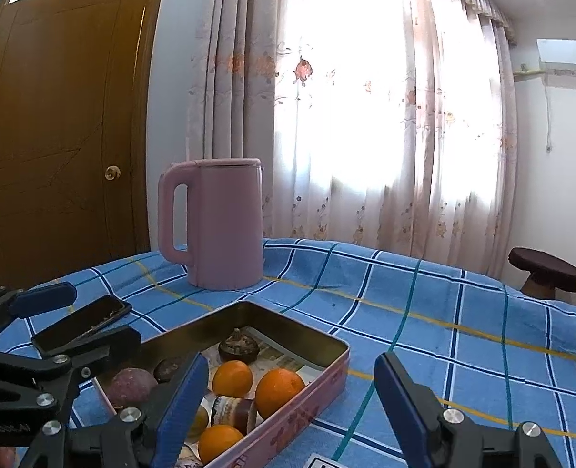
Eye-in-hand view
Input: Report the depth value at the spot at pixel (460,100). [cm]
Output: Somewhere near 148.8 cm.
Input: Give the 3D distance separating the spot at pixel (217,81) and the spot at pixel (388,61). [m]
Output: 0.838 m or so.
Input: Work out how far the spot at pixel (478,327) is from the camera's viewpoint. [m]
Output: Around 0.332 m.
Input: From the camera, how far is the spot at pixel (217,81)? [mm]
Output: Around 942 mm.
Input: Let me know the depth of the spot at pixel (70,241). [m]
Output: It's about 0.872 m away.
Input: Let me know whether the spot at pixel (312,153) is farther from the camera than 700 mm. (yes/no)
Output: Yes.
